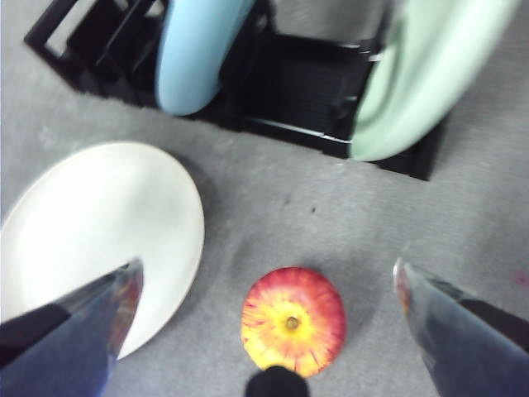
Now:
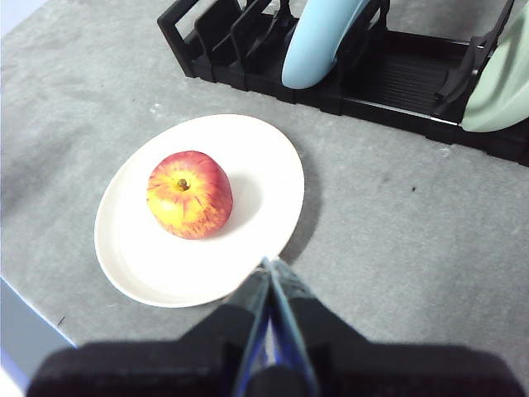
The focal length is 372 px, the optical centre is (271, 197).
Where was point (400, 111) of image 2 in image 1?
[295, 129]
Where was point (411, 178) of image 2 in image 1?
[310, 198]
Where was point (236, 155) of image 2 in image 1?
[135, 187]
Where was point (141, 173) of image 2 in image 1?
[32, 219]
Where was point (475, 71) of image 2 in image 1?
[352, 97]
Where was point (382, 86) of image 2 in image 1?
[278, 97]
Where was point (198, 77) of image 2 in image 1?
[87, 93]
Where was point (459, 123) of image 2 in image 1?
[350, 141]
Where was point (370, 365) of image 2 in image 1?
on the gripper
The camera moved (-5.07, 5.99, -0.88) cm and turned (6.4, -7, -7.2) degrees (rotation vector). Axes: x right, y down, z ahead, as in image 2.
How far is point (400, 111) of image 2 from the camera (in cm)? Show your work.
In image 1: (295, 129)
Lens distortion: small
Corrected for the turn = (295, 129) rotated by (-6.4, 7, 7.2) degrees = (346, 177)
Shift in y = 177 - 111 = 66 px
Pixels from centre = 177 - 197 = -20 px
Depth = (focal length * move down - pixels from centre * move ahead) / shift = (372 * 5.99 - (-20) * (-0.88)) / 66 = (2228.28 - 17.6) / 66 = 2210.68 / 66 = 33.5 cm
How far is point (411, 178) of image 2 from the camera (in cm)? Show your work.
In image 1: (310, 198)
Lens distortion: small
Corrected for the turn = (310, 198) rotated by (-6.4, 7, 7.2) degrees = (354, 248)
Shift in y = 248 - 178 = 70 px
Pixels from centre = 248 - 197 = 51 px
Depth = (focal length * move down - pixels from centre * move ahead) / shift = (372 * 5.99 - 51 * (-0.88)) / 70 = (2228.28 - (-44.88)) / 70 = 2273.16 / 70 = 32.5 cm
